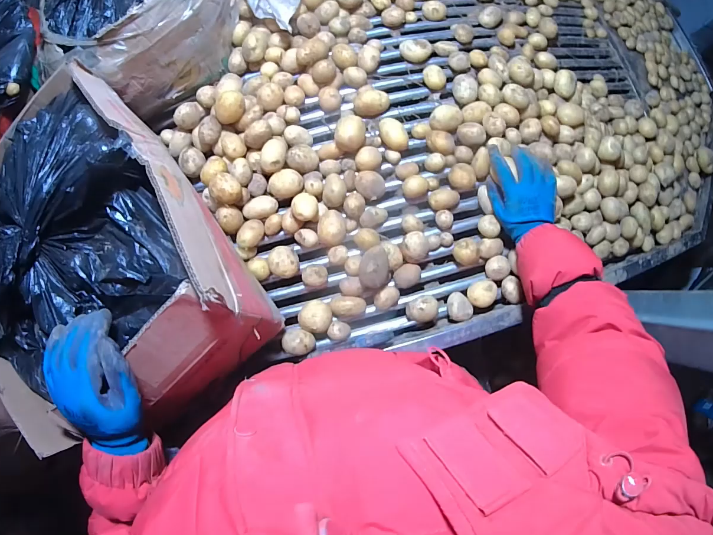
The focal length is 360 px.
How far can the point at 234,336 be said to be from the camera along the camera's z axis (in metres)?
0.350

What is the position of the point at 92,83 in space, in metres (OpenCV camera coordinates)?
(-0.347, -0.240, 0.336)

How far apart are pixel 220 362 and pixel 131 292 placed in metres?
0.124

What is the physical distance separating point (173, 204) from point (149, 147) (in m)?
0.092

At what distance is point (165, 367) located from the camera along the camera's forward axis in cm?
29.9

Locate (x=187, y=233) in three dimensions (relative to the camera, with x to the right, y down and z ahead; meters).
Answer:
(-0.146, -0.029, 0.291)

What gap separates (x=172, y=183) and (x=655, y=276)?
0.770 metres

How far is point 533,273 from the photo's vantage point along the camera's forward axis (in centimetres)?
42.0

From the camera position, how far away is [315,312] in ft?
1.733

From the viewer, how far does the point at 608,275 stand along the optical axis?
513 millimetres

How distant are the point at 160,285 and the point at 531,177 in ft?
1.618

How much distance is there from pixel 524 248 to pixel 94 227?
0.538m

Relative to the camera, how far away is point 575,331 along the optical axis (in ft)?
1.068

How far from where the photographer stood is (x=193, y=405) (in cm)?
38.4

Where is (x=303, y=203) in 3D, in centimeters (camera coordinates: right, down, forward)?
(-7.8, -9.5, 52.9)

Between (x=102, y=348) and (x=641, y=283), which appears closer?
(x=102, y=348)

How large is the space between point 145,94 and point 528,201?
0.616 m

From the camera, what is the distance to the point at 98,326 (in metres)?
0.258

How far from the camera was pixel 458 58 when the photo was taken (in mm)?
547
